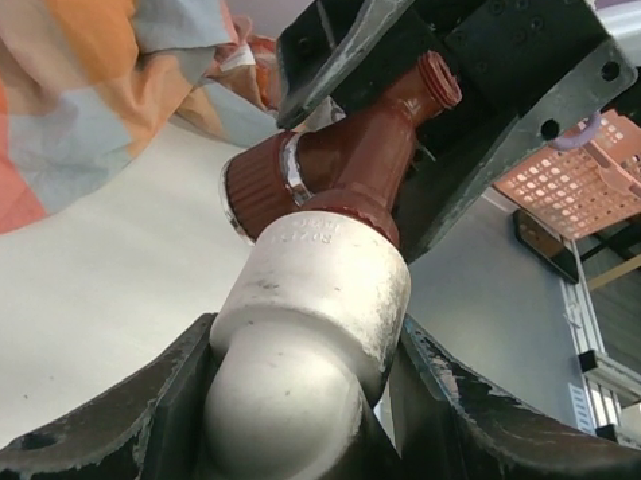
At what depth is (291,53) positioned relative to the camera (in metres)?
0.232

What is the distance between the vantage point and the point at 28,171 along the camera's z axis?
45.1cm

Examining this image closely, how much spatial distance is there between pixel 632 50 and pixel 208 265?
39.1 cm

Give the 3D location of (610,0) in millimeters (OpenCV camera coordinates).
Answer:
(212, -176, 428)

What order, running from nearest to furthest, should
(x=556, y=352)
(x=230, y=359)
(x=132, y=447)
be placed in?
(x=132, y=447) → (x=230, y=359) → (x=556, y=352)

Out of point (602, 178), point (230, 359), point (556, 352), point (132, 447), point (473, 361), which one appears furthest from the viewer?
point (602, 178)

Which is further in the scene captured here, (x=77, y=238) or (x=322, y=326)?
(x=77, y=238)

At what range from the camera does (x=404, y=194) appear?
9.28 inches

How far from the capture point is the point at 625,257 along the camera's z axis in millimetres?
2974

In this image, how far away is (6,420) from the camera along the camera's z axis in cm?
36.4

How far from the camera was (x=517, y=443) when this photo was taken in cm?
7.0

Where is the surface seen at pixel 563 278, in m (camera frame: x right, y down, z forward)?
(0.395, 0.064, 0.947)

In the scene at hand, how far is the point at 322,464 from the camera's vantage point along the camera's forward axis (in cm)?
9.6

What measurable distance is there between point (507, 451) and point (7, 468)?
51 mm

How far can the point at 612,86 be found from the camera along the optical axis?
223 millimetres

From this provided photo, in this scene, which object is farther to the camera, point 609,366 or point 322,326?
point 609,366

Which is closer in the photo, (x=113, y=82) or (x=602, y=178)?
(x=113, y=82)

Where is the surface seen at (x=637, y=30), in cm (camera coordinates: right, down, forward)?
(23.6, -15.7, 43.5)

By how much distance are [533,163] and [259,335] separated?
86.6 centimetres

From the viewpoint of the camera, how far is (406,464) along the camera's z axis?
0.120 meters

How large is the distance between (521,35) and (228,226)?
383 millimetres

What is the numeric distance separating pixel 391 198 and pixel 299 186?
0.036 metres

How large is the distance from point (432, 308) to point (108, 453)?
25.60 inches
